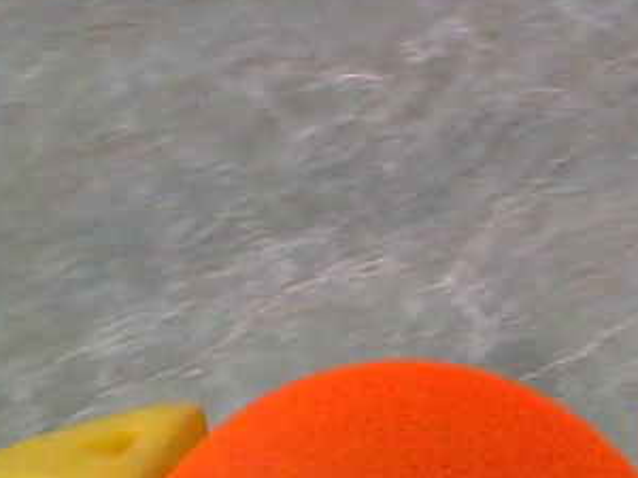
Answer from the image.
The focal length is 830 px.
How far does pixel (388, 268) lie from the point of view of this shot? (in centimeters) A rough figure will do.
It's about 27cm away.
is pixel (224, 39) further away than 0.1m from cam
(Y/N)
Y.
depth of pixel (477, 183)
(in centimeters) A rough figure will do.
The camera is 27cm from pixel (477, 183).
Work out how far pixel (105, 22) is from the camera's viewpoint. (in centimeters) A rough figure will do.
About 31cm from the camera.
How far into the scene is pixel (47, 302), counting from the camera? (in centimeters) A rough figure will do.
Roughly 29cm from the viewpoint.
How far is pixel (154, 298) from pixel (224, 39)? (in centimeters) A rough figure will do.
approx 9cm
